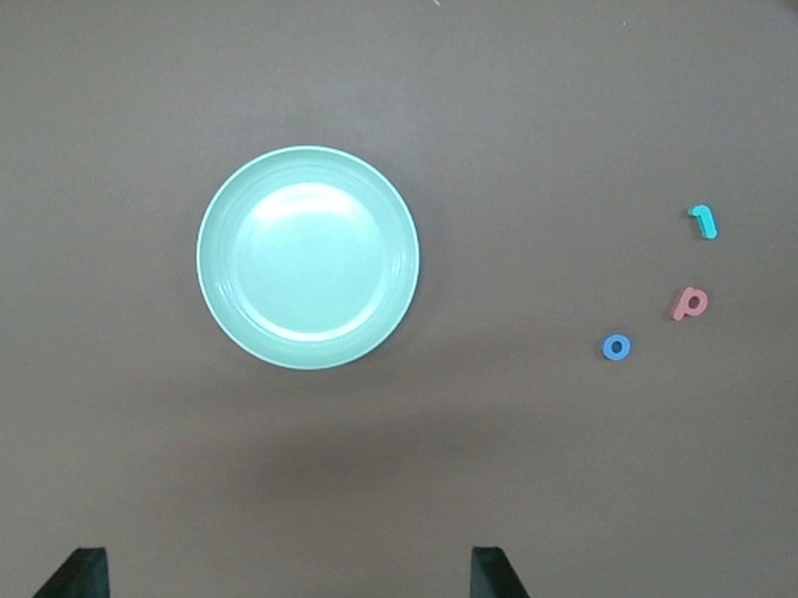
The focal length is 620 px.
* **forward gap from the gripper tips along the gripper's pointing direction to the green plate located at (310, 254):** 0.41 m
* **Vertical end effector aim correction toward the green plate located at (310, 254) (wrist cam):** Up
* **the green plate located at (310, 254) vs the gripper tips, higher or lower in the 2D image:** Higher
